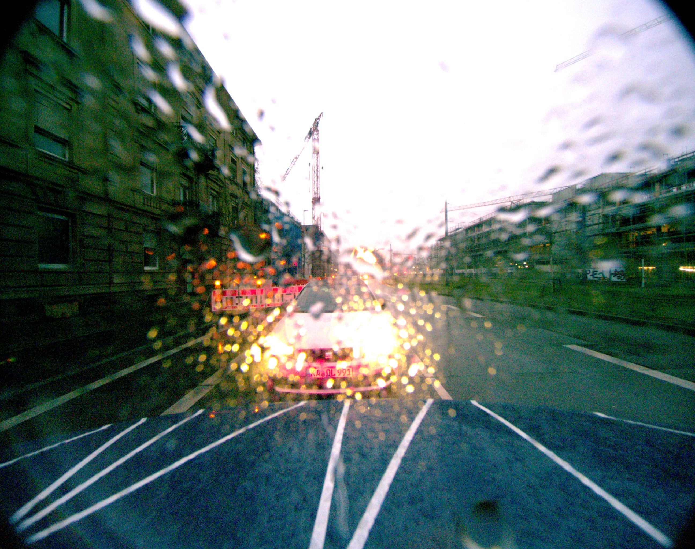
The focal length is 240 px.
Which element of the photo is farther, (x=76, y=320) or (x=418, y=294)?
(x=418, y=294)

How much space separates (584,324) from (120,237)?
654 inches

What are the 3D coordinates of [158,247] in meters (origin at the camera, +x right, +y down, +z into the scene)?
(-9.42, -1.48, 12.10)

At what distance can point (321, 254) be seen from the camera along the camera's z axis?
35.9 metres

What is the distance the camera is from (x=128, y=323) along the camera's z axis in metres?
8.15

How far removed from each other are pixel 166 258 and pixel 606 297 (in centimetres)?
2531

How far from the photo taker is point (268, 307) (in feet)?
36.4

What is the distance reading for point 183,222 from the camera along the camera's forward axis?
41.6ft

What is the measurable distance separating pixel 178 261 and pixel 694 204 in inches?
2302

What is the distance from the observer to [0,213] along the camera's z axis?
260 inches

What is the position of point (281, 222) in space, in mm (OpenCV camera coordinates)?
(-7691, -6194, 27874)

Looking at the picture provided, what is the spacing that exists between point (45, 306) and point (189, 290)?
777 centimetres

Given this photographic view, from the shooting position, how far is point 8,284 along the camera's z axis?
265 inches

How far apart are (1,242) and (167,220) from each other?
6.01 meters

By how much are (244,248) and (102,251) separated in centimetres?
1249

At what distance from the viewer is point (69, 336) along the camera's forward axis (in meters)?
6.46

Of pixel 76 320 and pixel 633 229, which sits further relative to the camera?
pixel 633 229

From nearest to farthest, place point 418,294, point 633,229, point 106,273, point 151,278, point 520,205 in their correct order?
1. point 106,273
2. point 151,278
3. point 418,294
4. point 633,229
5. point 520,205

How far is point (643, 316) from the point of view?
760 centimetres

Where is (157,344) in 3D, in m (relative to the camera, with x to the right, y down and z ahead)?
(-4.95, 1.74, 6.31)

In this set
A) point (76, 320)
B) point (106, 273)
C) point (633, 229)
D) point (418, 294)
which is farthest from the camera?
point (633, 229)

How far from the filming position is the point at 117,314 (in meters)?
9.63

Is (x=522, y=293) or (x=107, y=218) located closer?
(x=107, y=218)
